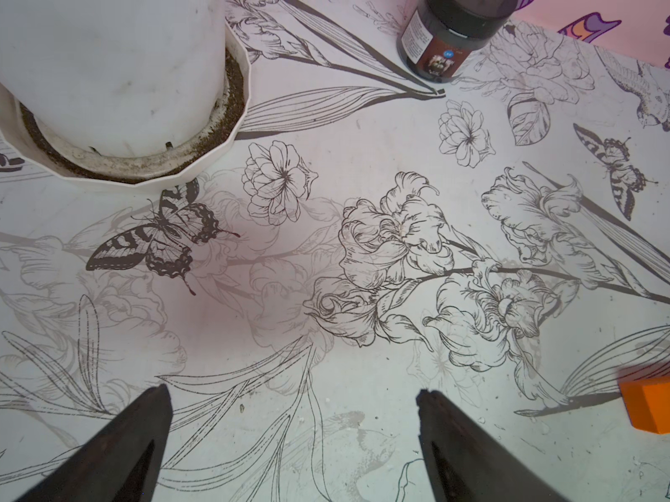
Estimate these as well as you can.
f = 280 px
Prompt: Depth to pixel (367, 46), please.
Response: ~26.8 centimeters

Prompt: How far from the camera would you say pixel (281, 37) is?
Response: ~24.3 centimeters

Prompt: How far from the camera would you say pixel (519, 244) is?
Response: ~25.5 centimeters

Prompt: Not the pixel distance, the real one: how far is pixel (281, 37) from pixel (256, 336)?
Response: ~23.9 centimeters

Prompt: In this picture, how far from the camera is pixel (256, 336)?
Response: ~17.4 centimeters

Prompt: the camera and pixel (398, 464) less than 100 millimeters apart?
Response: no

